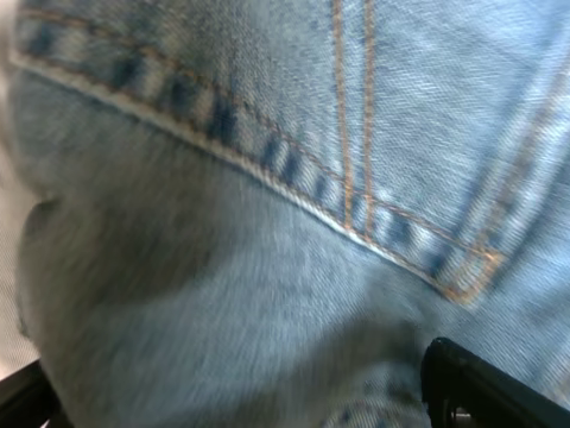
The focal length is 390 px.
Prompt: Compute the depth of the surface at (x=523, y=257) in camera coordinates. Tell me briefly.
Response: That's 10.6 centimeters.

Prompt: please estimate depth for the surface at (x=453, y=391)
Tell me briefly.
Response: That's 8.3 centimeters.

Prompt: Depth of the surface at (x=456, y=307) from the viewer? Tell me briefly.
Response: 10.4 centimeters.

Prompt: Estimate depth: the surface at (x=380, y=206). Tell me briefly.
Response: Looks like 10.0 centimeters.

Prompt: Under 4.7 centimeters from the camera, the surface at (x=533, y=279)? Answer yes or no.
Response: no

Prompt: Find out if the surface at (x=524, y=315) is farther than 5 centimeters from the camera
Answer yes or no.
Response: yes

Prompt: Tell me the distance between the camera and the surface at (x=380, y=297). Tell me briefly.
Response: Maybe 10.0 centimeters.

